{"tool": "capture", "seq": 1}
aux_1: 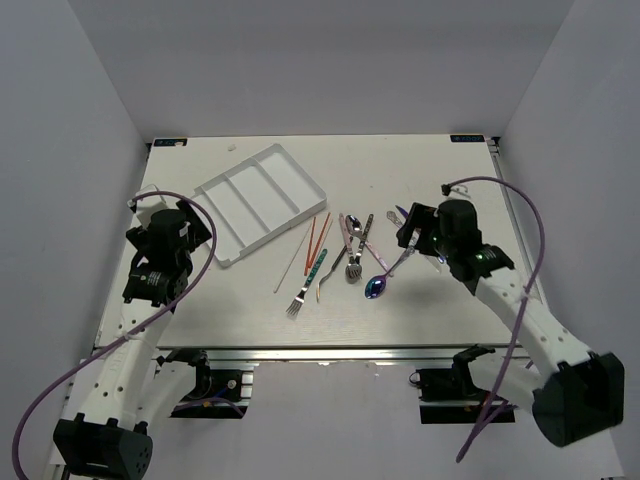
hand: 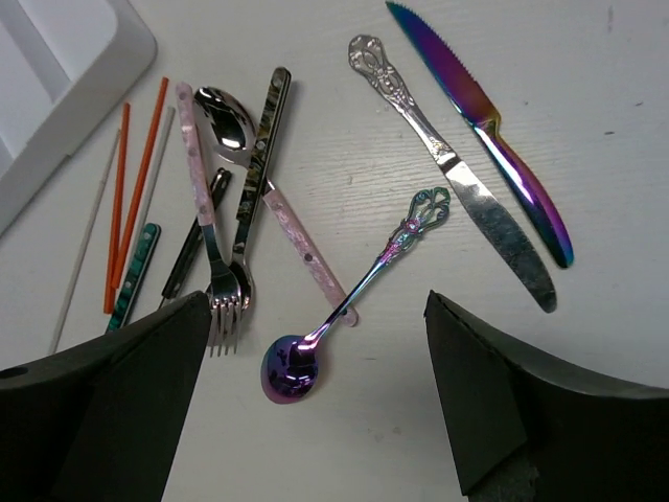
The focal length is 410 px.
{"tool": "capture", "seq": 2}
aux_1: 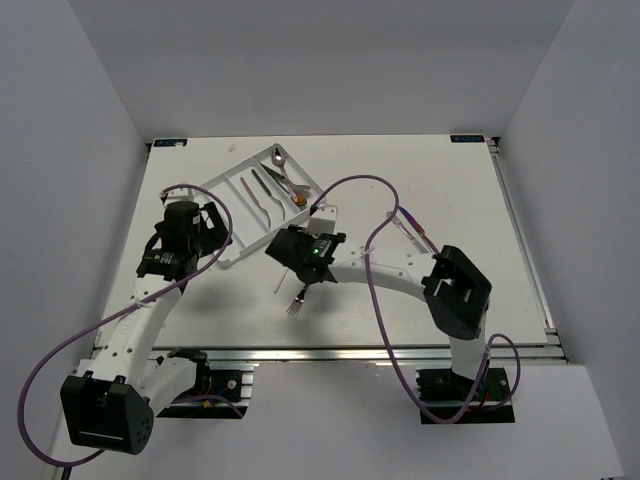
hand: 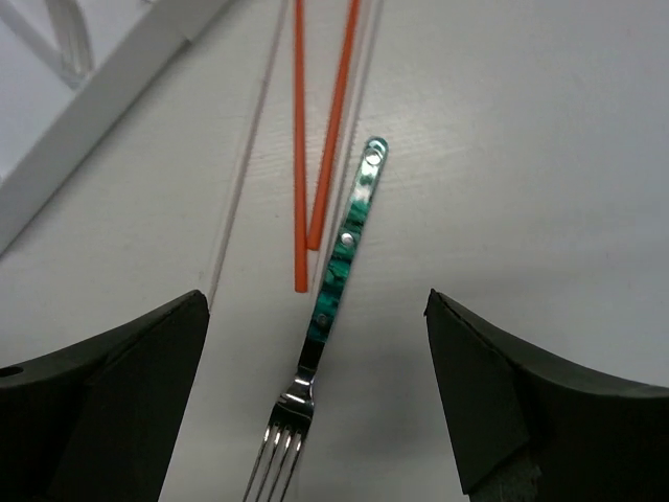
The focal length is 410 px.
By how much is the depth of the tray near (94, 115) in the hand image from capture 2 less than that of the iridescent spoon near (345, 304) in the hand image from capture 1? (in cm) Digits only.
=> 6.8
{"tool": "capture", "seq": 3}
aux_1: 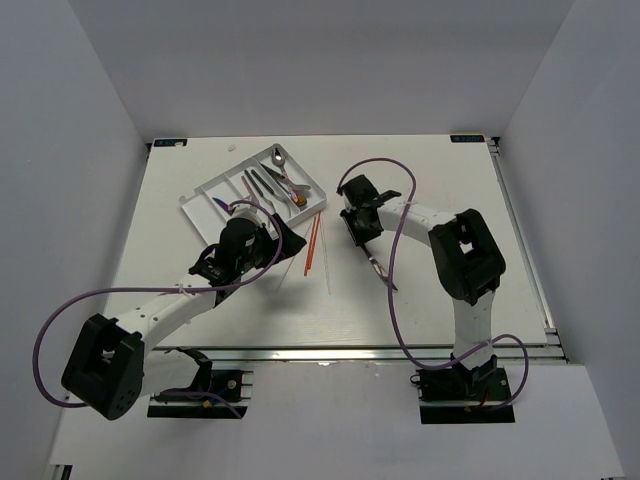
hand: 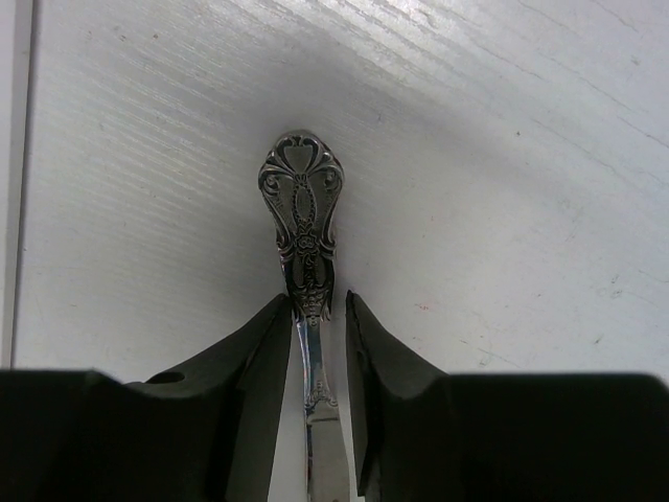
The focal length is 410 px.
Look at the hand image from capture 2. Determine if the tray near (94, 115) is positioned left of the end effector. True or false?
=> True.
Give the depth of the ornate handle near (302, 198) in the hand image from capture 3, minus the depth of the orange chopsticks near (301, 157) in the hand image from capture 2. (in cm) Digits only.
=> -10.3
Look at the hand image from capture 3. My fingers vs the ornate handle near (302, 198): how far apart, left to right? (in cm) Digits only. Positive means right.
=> -0.4
